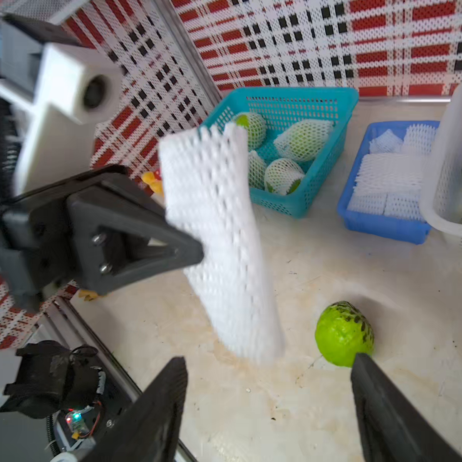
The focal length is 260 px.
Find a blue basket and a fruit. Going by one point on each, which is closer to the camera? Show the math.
Blue basket: at (285, 106), depth ≈ 59.5 cm
Fruit: at (344, 334), depth ≈ 31.1 cm
Depths: 31.1 < 59.5
Closer to the camera: fruit
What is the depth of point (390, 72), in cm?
58.6
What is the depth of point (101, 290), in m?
0.181
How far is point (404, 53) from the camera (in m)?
0.541
